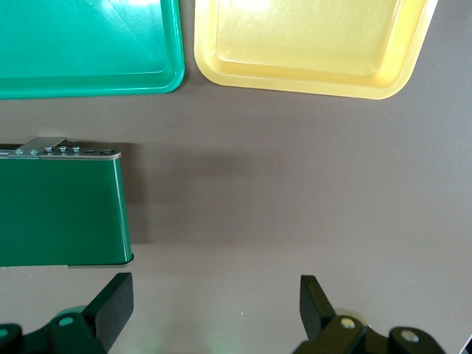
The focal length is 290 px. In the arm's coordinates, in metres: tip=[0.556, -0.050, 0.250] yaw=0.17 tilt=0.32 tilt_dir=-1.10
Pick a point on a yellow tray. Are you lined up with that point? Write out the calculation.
Yellow tray: at (310, 44)
Where the gripper would land: (210, 147)
Error right in the picture ≈ 0.127 m
Error up in the picture ≈ 0.128 m
Picture right, in the arm's axes = (cos(yaw), sin(yaw)) = (cos(0.17), sin(0.17)) = (0.986, 0.169)
Picture up, in the arm's axes = (-sin(yaw), cos(yaw)) = (-0.169, 0.986)
Move = error right × picture right + error up × picture up = 0.127 × (0.986, 0.169) + 0.128 × (-0.169, 0.986) = (0.104, 0.148) m
Goal = tip + move = (0.556, -0.050) + (0.104, 0.148) = (0.660, 0.098) m
Distance to move = √(0.104² + 0.148²) = 0.181 m
Lined up (within 0.02 m)? 0.181 ≥ 0.02, so no
